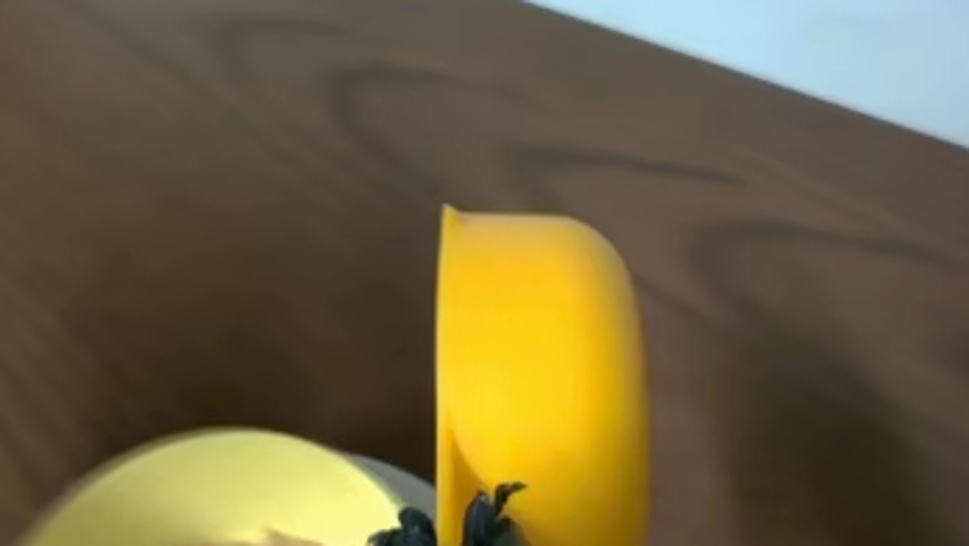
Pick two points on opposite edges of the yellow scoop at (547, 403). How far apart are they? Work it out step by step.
Physical size ≈ 2.9 cm
Endpoints: (438, 403), (644, 403)
Apparent size = 644 - 438 = 206 px
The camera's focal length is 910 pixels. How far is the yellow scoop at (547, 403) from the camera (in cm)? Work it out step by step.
Distance = focal length * physical size / apparent size = 910 * 2.9 / 206 = 12.8 cm
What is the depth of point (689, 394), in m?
0.332
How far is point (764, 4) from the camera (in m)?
0.400
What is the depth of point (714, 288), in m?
0.359
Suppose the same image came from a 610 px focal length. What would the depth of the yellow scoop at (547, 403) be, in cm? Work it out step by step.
Distance = focal length * physical size / apparent size = 610 * 2.9 / 206 = 8.6 cm
